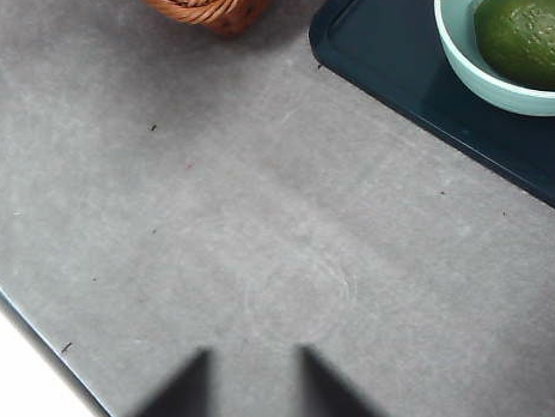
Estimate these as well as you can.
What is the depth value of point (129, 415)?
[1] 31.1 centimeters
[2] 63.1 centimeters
1
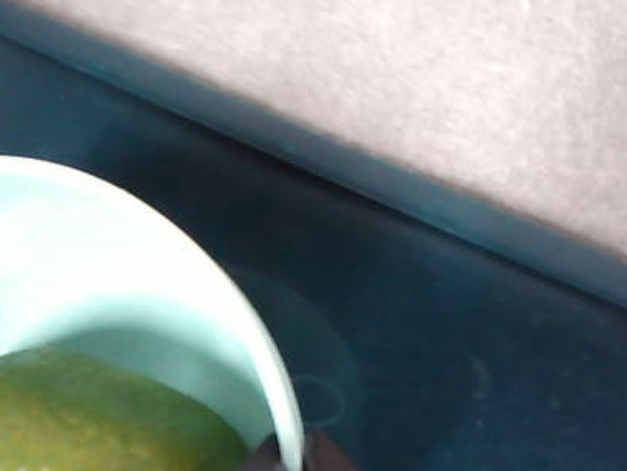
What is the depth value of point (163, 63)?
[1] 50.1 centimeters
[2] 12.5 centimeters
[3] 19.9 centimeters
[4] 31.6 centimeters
3
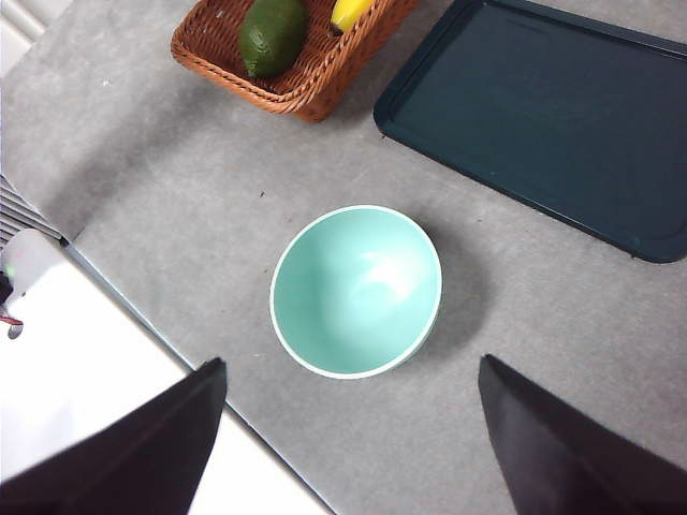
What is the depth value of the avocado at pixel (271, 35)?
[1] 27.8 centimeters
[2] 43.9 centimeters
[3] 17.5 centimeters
2
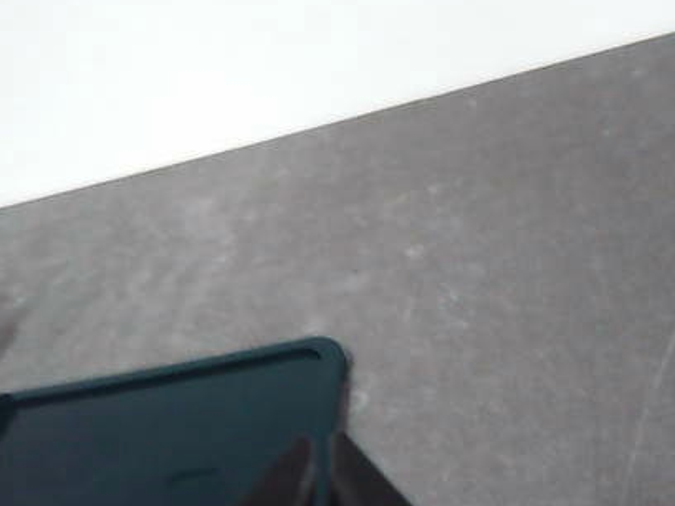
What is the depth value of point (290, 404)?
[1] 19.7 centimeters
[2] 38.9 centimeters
2
